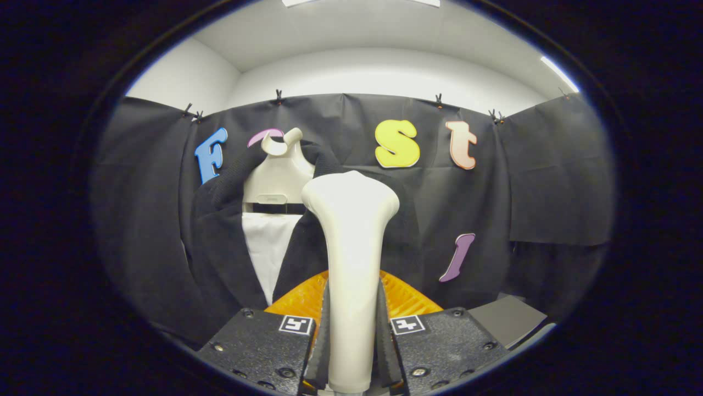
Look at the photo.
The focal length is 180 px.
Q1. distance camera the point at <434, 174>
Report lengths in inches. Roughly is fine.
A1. 27

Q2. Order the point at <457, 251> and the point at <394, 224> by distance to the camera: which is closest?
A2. point at <394, 224>

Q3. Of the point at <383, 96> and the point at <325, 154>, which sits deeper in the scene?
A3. point at <383, 96>

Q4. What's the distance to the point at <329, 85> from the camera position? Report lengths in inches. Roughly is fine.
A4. 28

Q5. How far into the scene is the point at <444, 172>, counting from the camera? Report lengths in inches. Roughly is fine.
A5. 27

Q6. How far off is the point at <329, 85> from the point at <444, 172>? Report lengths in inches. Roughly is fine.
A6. 29

